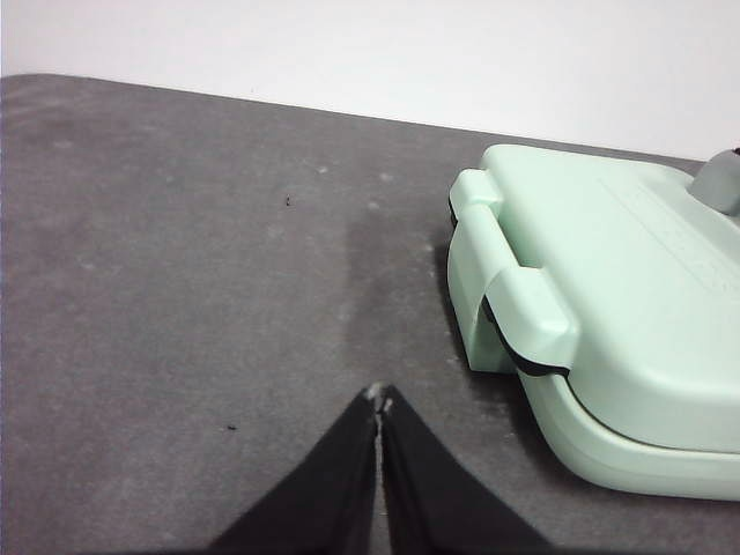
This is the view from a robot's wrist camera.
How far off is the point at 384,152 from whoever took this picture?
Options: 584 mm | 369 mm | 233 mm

584 mm

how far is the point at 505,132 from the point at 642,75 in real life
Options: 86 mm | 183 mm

183 mm

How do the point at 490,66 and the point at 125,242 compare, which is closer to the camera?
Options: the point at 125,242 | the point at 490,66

the point at 125,242

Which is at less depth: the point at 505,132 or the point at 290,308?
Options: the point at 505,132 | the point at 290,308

the point at 290,308

